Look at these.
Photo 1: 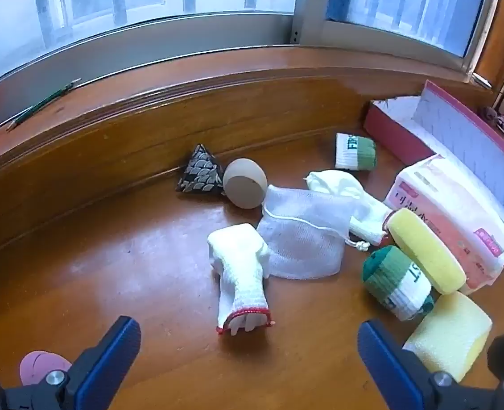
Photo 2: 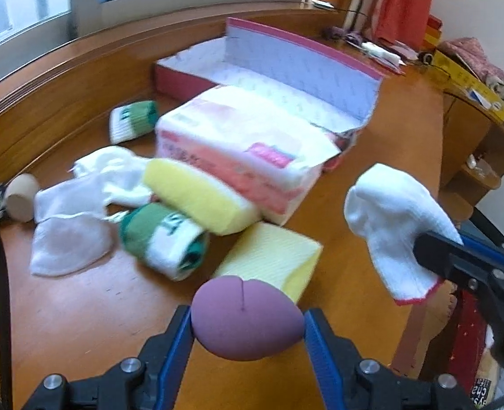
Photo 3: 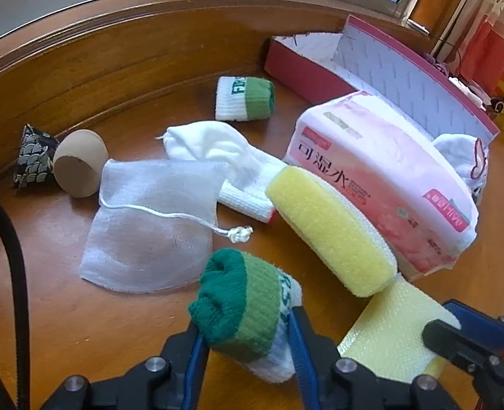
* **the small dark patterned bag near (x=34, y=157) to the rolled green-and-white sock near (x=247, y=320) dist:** 0.178 m.
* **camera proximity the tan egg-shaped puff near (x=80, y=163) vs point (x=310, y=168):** The tan egg-shaped puff near (x=80, y=163).
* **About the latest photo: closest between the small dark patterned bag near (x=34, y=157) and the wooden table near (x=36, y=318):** The wooden table.
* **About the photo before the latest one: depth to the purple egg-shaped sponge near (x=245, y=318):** 0.094 m.
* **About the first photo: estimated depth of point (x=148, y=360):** 0.160 m.
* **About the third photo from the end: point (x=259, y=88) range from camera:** 0.270 m.
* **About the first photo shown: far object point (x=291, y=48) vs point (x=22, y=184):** Point (x=291, y=48).
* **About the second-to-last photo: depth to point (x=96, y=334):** 0.156 m.
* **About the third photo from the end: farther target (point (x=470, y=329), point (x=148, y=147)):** Point (x=148, y=147).
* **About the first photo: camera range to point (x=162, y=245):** 0.225 m.
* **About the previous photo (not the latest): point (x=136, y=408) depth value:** 0.053 m.
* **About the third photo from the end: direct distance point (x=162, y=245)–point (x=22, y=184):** 0.153 m.
